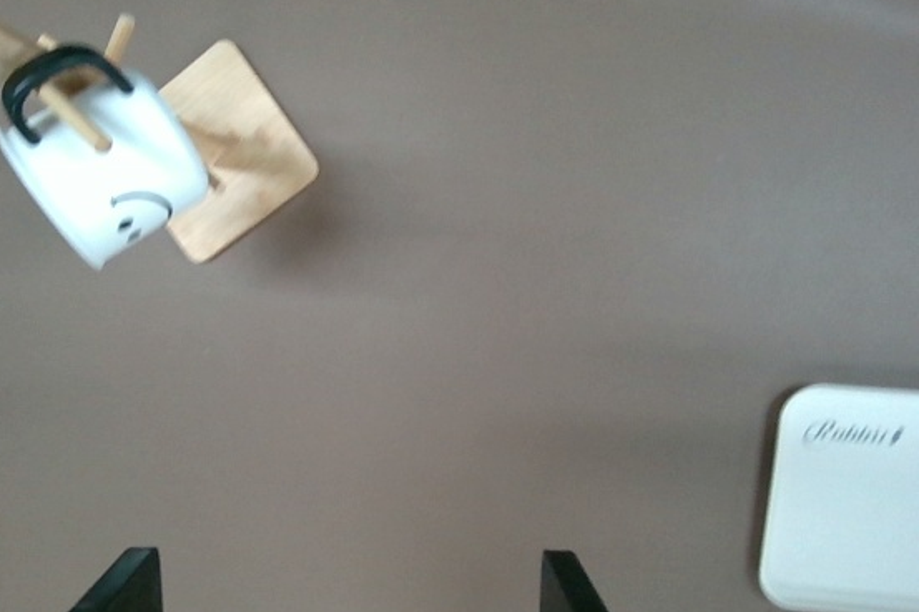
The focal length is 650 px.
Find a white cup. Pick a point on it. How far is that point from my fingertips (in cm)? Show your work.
Where the fingertips would meet: pixel (352, 585), depth: about 16.4 cm
White cup: pixel (105, 200), depth: about 35.3 cm
Forward = object depth - fingertip depth = 35.3 - 16.4 = 18.9 cm
Right of the fingertips: about -14.8 cm
Down from the fingertips: about -14.0 cm
Straight-line distance = sqrt(forward^2 + right^2 + down^2) = sqrt(18.9^2 + (-14.8)^2 + (-14.0)^2) = 27.8 cm
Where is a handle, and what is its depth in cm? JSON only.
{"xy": [45, 67], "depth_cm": 32.6}
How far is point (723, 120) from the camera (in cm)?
59.4
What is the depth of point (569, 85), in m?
0.605
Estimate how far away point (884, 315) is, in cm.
59.6
